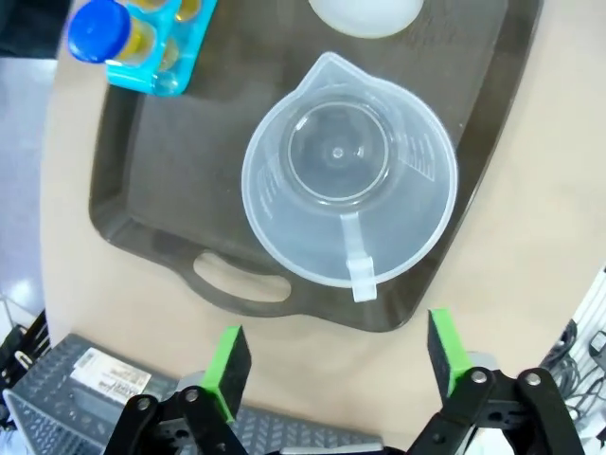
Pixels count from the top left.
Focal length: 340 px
Can you tell how far the conical flask at (365, 14) is from the camera? Answer in mm. -> 196 millimeters.
Can you tell how far pixel (304, 288) is from the camera? Answer in mm. -> 290 millimeters.
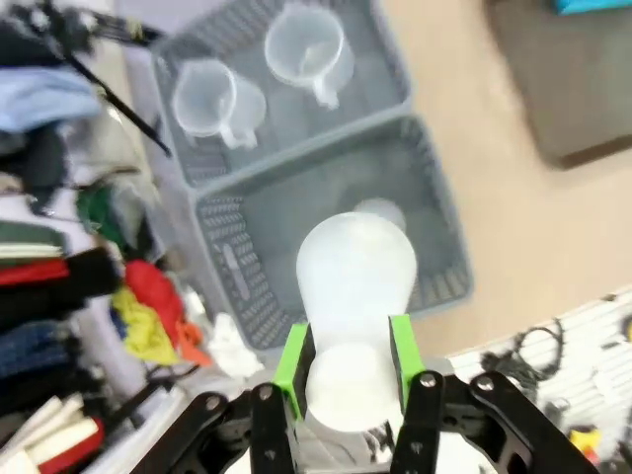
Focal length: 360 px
Can you tell how far the translucent white conical flask at (354, 281) is from the camera? Answer in mm. -> 183 millimeters.
Can you tell how far pixel (260, 147) is from the camera? Answer in mm. -> 529 millimeters.
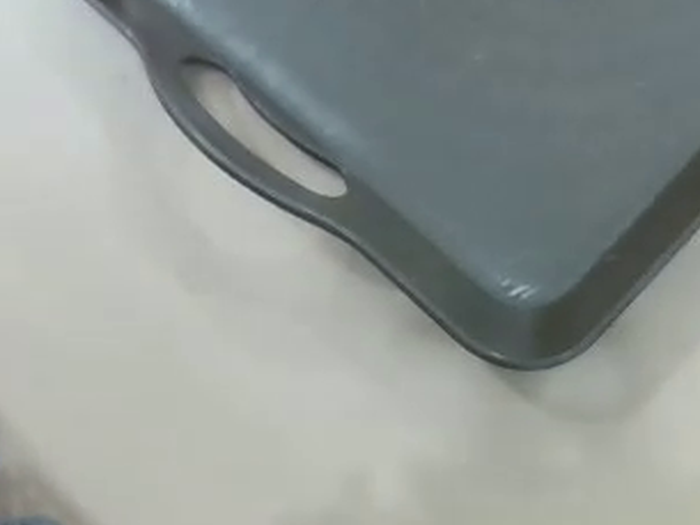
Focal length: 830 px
Can you tell how far the table at (467, 450) is from the camera? Answer in mm. -> 295 millimeters.
Can you tell how far pixel (561, 193) is from the camera? Answer in mm. -> 299 millimeters.
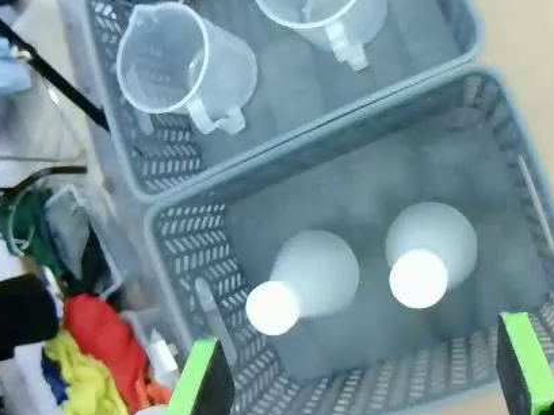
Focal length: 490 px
Can you tell how far pixel (359, 239) is from the camera? Answer in mm. -> 465 millimeters.
Can you tell how far pixel (121, 360) is from the camera? Answer in mm. -> 1412 millimeters.
